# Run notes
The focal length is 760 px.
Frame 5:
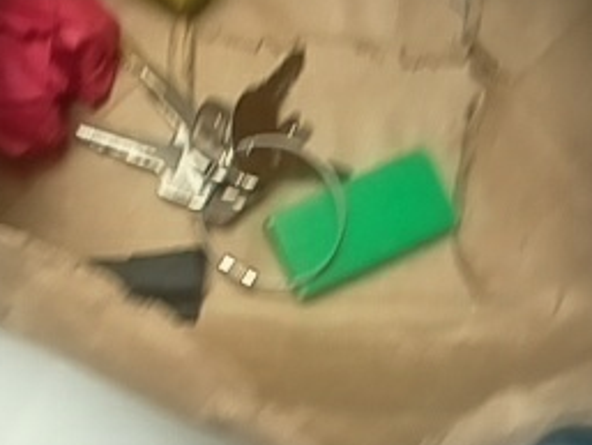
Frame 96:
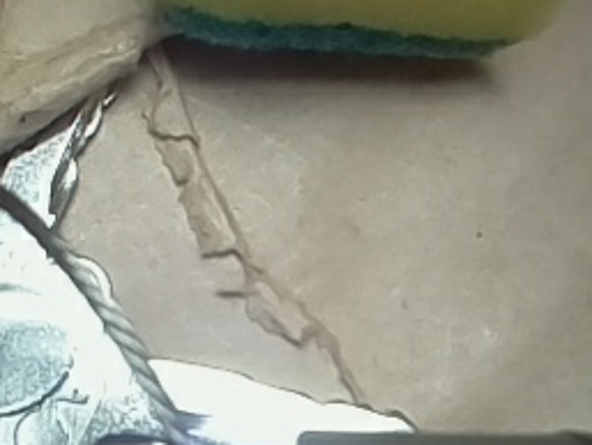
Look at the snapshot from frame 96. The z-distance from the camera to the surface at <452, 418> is 3.7 inches.
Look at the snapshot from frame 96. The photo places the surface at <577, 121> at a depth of 4.1 inches.
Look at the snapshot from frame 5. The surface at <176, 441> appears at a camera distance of 10.2 inches.
